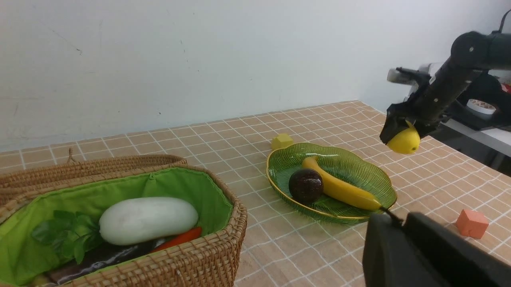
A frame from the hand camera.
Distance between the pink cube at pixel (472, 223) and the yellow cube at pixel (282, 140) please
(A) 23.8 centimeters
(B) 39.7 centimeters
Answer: B
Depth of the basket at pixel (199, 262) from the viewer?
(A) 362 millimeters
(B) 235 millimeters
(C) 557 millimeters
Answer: A
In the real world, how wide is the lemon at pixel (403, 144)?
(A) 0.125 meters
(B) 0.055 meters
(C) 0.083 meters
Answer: B
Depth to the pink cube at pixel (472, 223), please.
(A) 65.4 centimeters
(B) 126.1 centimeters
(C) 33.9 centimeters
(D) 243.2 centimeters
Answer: A
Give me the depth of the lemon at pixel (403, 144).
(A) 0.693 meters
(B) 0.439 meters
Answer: A
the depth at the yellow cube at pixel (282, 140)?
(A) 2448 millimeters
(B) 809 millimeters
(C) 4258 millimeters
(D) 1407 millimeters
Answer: B
